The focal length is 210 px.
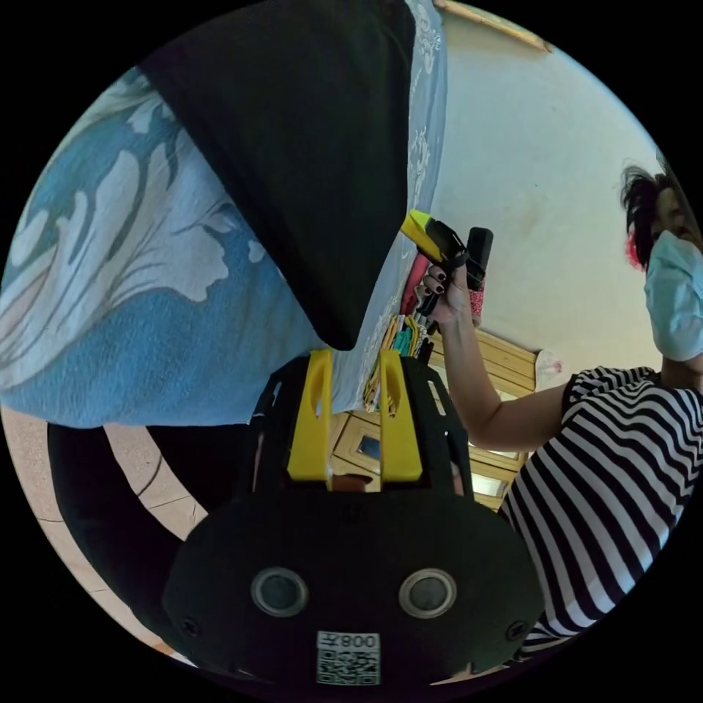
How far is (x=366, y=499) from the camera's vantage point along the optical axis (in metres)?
0.050

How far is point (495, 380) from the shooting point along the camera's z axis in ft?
5.711
